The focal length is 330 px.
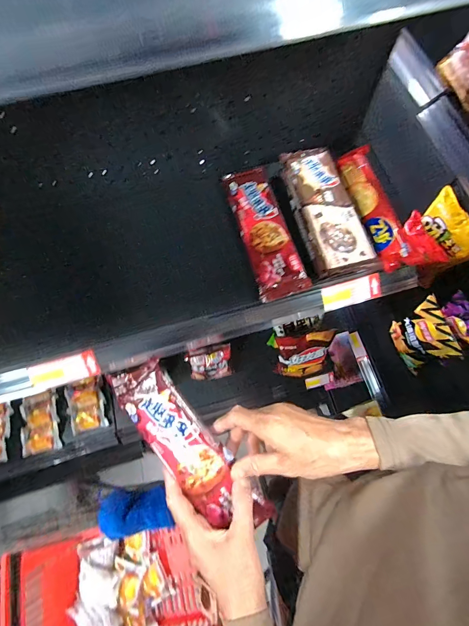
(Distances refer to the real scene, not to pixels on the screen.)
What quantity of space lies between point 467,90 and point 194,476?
0.728 m

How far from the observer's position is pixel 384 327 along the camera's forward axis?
1.064 m

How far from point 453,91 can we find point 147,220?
0.680 metres

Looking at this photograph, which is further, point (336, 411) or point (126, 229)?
point (336, 411)

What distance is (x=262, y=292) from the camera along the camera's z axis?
18.63 inches

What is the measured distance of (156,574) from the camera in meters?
0.830

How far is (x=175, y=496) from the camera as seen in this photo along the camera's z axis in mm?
387

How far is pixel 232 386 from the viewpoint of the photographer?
103.0cm

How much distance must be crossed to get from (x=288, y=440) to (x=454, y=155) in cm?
55.5

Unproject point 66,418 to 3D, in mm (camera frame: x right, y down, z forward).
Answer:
(-492, 302, 990)

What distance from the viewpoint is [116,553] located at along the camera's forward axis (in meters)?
0.823

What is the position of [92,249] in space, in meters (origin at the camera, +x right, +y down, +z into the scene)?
(-0.326, -0.150, 0.741)

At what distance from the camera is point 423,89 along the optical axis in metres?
0.589

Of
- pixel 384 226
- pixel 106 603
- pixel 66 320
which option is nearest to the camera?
pixel 384 226

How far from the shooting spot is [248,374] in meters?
1.103

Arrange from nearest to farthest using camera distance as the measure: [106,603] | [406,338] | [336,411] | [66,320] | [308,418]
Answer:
[308,418], [66,320], [106,603], [406,338], [336,411]

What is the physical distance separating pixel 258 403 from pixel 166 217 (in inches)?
25.59

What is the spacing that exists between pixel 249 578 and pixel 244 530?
38 mm

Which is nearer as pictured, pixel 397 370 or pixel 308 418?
pixel 308 418

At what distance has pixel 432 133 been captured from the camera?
0.567 m

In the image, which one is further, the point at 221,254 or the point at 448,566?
the point at 221,254

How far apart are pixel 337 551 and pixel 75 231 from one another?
2.298 ft

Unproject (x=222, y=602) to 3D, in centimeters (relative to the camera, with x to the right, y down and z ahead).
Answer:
(-1.1, 27.7, 34.4)
